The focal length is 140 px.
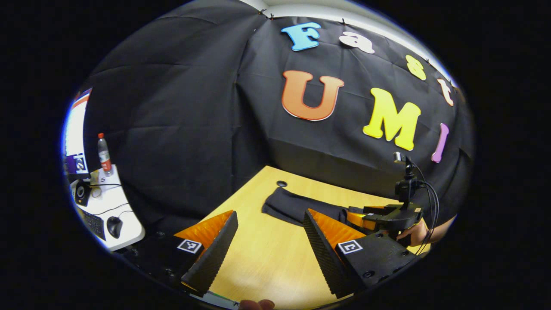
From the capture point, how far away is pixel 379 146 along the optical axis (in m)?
0.560

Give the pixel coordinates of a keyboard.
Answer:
[94,217]

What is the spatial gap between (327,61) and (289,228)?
879mm

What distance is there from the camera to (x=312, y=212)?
0.133 m

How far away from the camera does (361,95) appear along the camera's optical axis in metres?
0.529

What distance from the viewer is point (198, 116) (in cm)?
58.3

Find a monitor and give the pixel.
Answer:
[75,137]

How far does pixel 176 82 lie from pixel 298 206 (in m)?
0.803

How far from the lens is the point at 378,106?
0.508m

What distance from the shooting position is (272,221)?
39.0cm

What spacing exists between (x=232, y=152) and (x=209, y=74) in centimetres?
53.5

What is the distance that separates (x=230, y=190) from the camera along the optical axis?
2.929ft

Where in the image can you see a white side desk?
[116, 211]

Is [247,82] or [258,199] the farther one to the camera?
[247,82]

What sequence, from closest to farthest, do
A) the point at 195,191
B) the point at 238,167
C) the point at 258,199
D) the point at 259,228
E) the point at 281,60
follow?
the point at 259,228
the point at 258,199
the point at 281,60
the point at 195,191
the point at 238,167

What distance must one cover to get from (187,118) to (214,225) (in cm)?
64.0

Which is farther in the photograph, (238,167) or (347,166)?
(238,167)

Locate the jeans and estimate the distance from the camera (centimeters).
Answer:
(297, 204), 48.5 centimeters

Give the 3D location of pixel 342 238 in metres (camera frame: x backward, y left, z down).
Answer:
(-0.080, -0.053, 0.071)

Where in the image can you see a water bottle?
[103,154]

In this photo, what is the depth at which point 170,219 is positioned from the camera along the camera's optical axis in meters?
0.623

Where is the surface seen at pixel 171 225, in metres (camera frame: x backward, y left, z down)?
(-0.626, 0.707, 0.523)
